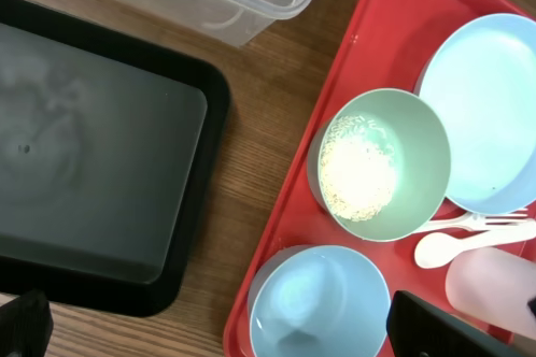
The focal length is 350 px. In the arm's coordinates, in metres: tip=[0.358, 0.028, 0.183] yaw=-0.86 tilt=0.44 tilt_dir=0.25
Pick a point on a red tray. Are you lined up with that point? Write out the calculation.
Red tray: pixel (405, 22)
Going straight down, the gripper lands at: (171, 211)
Gap right in the image: about 0.211 m
Gap up in the image: about 0.171 m
Image right, in the arm's axes = (cos(yaw), sin(yaw)) = (cos(-0.86), sin(-0.86)) = (0.652, -0.758)
Image up, in the arm's axes = (-sin(yaw), cos(yaw)) = (0.758, 0.652)
Move = gap right * image right + gap up * image up = 0.211 * (0.652, -0.758) + 0.171 * (0.758, 0.652) = (0.267, -0.048) m
New position = tip + move = (0.358, 0.028) + (0.267, -0.048) = (0.625, -0.020) m
Distance to move = sqrt(0.267^2 + (-0.048)^2) = 0.271 m
Lined up (within 0.02 m)? 0.271 >= 0.02, so no
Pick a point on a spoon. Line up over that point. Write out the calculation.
Spoon: pixel (438, 248)
Going straight down, the gripper lands at: (171, 211)
Gap right in the image: about 0.255 m
Gap up in the image: about -0.040 m
Image right, in the arm's axes = (cos(yaw), sin(yaw)) = (cos(-0.86), sin(-0.86)) = (0.652, -0.758)
Image up, in the arm's axes = (-sin(yaw), cos(yaw)) = (0.758, 0.652)
Move = gap right * image right + gap up * image up = 0.255 * (0.652, -0.758) + (-0.040) * (0.758, 0.652) = (0.136, -0.219) m
New position = tip + move = (0.358, 0.028) + (0.136, -0.219) = (0.494, -0.191) m
Distance to move = sqrt(0.136^2 + (-0.219)^2) = 0.258 m
Lined up before moving (within 0.02 m)? 0.258 >= 0.02, so no
